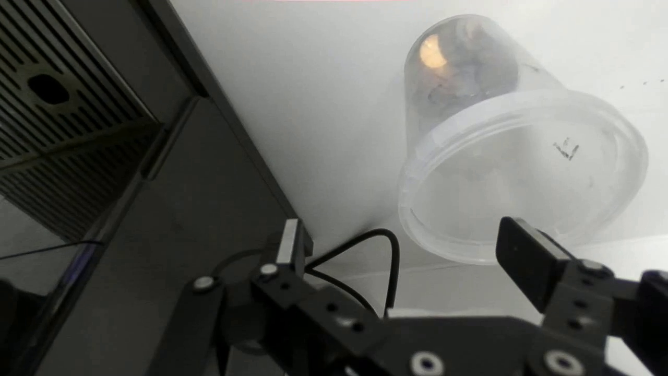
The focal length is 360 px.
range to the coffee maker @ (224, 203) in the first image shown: 25 cm
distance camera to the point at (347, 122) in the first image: 30 cm
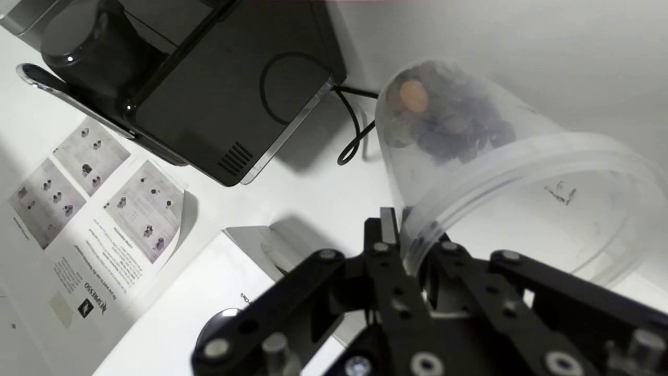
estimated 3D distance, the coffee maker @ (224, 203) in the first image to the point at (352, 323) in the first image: 18 cm
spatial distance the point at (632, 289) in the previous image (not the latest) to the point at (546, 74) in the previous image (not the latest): 10 cm
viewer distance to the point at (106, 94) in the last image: 30 cm
